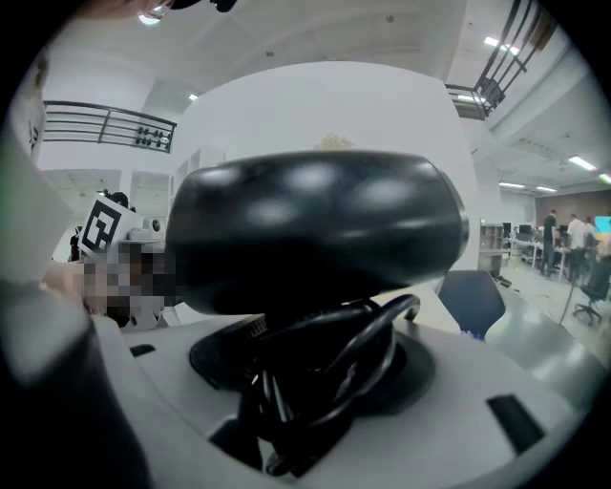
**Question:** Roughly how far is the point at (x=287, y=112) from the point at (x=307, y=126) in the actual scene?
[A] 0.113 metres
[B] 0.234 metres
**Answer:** [B] 0.234 metres

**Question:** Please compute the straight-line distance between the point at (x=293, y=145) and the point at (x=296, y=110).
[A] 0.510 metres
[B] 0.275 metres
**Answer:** [B] 0.275 metres

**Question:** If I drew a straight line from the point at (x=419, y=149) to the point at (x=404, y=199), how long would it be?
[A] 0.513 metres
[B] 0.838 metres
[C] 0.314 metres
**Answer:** [B] 0.838 metres

